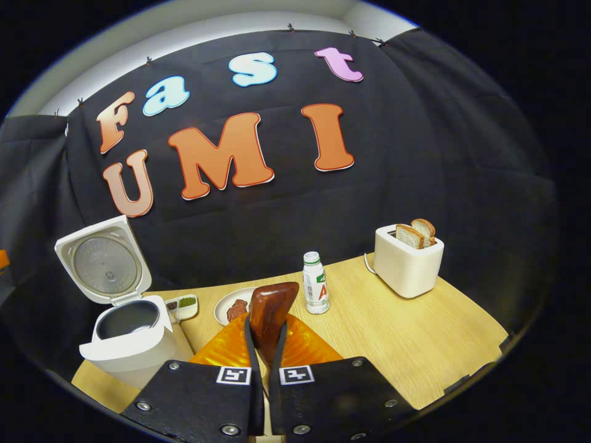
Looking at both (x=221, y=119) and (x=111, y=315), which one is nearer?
(x=111, y=315)

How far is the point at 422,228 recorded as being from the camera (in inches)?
17.46

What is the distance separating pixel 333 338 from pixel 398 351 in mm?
163

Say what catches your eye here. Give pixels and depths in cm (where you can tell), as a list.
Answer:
- white toaster (409, 267): 42.0 cm
- table (409, 344)
- dark wooden spoon (273, 301): 10.3 cm
- plate (224, 306): 55.0 cm
- small dish (182, 306): 56.1 cm
- cooker (128, 344): 17.0 cm

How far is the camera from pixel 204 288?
0.702m

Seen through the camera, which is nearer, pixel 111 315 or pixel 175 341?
pixel 175 341

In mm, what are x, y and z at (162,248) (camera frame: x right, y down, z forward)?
(-577, 137, 716)

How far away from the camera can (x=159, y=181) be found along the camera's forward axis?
25.06 inches

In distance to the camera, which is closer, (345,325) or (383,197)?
(345,325)

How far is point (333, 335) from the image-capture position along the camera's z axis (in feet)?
1.281

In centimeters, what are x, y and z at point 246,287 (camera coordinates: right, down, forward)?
(-17.7, 28.0, 68.5)

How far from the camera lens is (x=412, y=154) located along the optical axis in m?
0.722

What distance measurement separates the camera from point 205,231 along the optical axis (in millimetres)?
719

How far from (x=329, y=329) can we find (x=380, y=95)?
998mm

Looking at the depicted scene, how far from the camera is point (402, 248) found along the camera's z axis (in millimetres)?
442

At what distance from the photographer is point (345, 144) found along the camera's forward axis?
2.283ft

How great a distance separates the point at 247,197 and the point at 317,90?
573 millimetres

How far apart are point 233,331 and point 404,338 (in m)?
0.421
